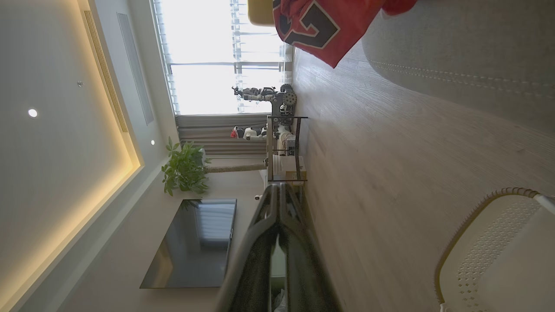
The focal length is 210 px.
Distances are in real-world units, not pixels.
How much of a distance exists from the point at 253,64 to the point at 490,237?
369.1 centimetres

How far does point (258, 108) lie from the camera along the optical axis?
152.86 inches

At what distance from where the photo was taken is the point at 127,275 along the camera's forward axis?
2312 millimetres

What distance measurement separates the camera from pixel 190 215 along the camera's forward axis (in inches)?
118.87

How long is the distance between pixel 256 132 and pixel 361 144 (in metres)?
2.508

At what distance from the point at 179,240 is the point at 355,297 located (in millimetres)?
2249

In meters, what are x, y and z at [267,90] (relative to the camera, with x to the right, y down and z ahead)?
(-0.140, -0.981, 3.214)

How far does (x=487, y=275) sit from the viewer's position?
15.21 inches

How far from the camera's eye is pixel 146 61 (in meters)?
3.389

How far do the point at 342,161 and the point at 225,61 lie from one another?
301.8 cm

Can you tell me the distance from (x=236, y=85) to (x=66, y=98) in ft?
7.384

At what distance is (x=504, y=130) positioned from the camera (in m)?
0.424

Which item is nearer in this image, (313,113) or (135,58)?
(313,113)

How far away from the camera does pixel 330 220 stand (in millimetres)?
1595

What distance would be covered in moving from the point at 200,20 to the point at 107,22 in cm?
123.8

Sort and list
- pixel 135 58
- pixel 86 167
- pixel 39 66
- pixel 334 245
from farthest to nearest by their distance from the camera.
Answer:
pixel 135 58, pixel 86 167, pixel 39 66, pixel 334 245

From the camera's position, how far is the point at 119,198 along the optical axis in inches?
112.64

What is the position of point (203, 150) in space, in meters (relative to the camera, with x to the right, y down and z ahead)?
(-1.314, -0.097, 3.829)

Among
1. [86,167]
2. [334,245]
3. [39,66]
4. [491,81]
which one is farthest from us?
[86,167]

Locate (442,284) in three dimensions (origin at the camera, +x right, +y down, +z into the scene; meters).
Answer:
(0.327, 0.253, 0.408)

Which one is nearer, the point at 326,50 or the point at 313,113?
the point at 326,50

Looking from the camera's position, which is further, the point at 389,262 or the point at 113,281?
the point at 113,281

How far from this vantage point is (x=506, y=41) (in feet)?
0.442
